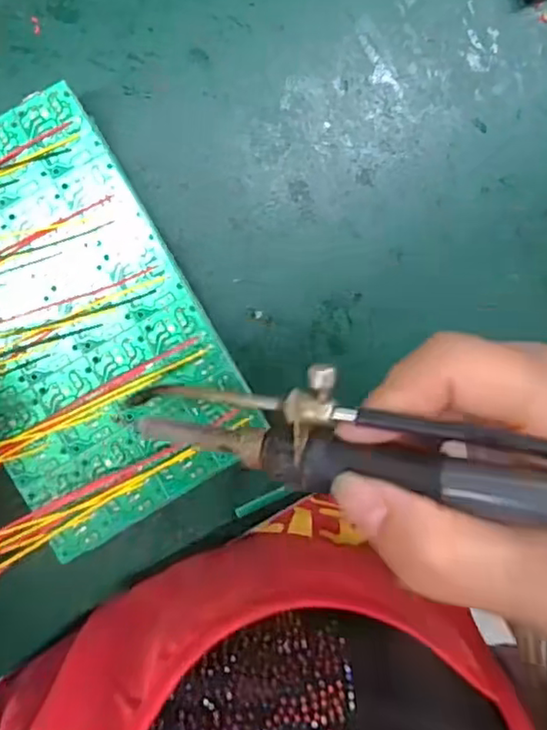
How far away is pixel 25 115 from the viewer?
0.230m

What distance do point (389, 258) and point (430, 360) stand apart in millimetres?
144

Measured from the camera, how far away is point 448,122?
307mm

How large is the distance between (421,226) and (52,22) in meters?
0.212

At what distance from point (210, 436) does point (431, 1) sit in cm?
24.3

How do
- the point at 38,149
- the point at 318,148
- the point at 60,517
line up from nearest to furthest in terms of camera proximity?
the point at 38,149 → the point at 60,517 → the point at 318,148

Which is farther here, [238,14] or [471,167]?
[471,167]

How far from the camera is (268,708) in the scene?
24.9 centimetres

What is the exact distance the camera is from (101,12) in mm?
264

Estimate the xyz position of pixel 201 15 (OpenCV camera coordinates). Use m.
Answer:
(-0.035, -0.175, 0.273)

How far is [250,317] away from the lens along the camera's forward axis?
0.306 m

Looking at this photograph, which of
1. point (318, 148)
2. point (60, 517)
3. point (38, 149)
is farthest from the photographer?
point (318, 148)

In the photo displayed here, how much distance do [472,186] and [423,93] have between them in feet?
0.177

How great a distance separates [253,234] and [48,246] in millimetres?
102

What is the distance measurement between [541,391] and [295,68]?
0.199 metres

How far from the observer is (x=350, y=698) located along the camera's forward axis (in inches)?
9.65

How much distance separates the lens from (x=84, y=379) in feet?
0.846

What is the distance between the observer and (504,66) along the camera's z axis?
1.008 feet

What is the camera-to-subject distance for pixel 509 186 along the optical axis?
0.318 meters

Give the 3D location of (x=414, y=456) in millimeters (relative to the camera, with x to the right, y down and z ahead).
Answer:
(39, 24, 192)

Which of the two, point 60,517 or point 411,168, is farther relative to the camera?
point 411,168

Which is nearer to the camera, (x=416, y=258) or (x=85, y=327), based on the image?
(x=85, y=327)

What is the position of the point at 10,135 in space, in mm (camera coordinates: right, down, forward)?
(-111, -96, 231)
